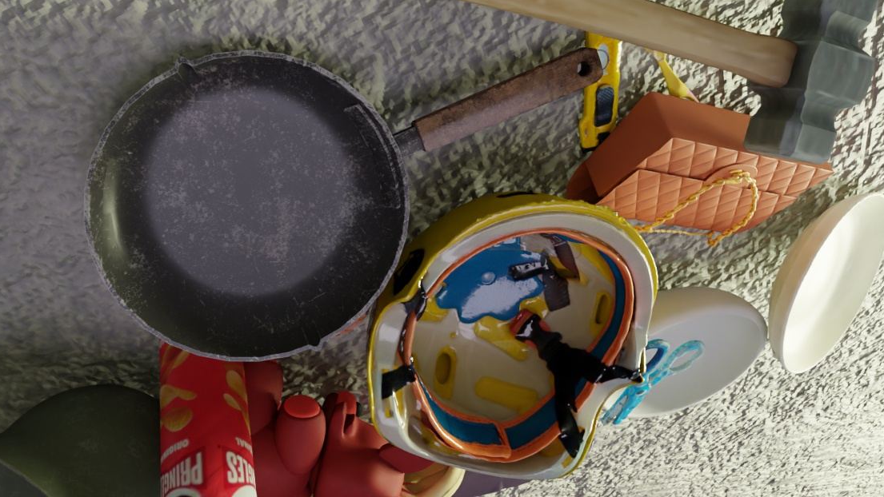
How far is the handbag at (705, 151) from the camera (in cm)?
57.1
